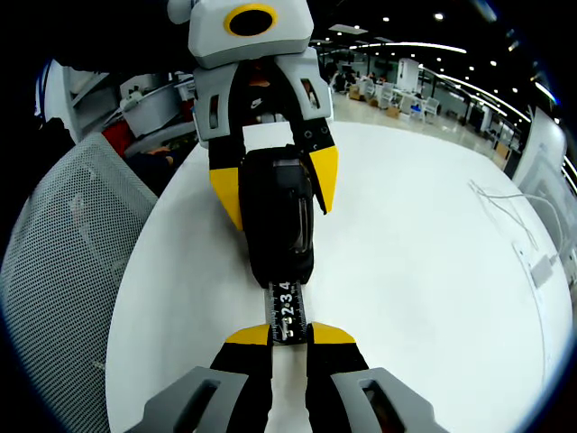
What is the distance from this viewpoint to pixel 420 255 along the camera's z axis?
0.519 feet

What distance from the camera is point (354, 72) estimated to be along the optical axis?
11.021 feet

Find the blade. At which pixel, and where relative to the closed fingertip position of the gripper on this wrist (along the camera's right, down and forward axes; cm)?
(286,310), offset (-0.7, -0.8, -0.5)

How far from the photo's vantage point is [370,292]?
0.458 ft

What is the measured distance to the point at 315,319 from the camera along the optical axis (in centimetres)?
12.9

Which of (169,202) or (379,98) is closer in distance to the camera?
(169,202)

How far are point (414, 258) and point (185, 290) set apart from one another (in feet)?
0.708

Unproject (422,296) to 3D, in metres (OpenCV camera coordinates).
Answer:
(0.116, 0.058, 0.131)

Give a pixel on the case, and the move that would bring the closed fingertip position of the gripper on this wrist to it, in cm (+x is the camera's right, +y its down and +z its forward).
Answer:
[277, 214], offset (-1.2, -7.1, -1.7)

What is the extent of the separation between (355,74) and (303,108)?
17.093 feet

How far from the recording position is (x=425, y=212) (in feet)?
0.644

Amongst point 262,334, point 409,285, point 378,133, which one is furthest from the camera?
point 378,133

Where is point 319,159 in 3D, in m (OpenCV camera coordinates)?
(0.020, -0.048, 0.121)

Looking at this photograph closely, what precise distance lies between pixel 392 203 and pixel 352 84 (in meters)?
4.903

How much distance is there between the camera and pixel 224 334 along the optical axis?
0.122m

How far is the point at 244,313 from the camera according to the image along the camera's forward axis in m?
0.134

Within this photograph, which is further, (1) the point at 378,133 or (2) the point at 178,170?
(1) the point at 378,133

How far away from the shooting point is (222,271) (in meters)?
0.159

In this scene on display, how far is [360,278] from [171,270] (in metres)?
0.175
